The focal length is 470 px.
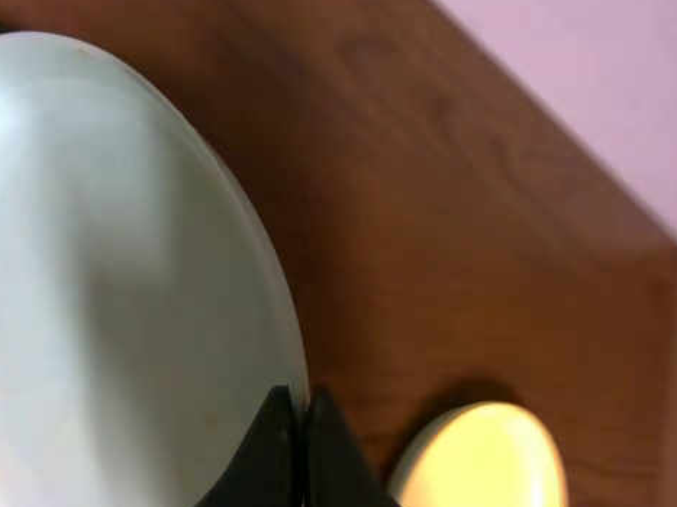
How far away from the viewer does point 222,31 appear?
0.886ft

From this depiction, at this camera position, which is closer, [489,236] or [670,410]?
[489,236]

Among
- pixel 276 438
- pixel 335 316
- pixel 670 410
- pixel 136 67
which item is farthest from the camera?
pixel 670 410

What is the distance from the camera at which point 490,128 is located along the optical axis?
1.409 ft

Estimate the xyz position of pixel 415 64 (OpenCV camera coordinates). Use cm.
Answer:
(5.9, -14.8, 37.3)

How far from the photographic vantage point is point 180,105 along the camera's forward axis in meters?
0.252

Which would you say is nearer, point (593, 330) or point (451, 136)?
point (451, 136)

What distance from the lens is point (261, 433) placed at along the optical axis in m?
0.072

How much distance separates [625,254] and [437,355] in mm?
343

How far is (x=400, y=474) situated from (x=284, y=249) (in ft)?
0.576

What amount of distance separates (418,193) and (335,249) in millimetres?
93

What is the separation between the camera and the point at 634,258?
593 millimetres

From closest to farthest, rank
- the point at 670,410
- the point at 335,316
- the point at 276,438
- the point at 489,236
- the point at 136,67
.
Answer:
1. the point at 276,438
2. the point at 136,67
3. the point at 335,316
4. the point at 489,236
5. the point at 670,410

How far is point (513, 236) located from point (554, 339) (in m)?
0.115

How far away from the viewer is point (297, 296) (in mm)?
293

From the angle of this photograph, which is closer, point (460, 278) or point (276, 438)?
point (276, 438)

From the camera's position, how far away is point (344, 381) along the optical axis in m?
0.311

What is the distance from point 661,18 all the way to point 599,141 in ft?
0.540

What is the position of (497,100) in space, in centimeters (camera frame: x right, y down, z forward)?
(14.3, -13.8, 43.8)

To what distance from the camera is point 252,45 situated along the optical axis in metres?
0.282

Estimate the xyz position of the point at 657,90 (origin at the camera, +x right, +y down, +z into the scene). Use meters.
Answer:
(0.268, -0.138, 0.421)

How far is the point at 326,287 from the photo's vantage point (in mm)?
307

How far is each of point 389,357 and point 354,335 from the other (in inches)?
1.43
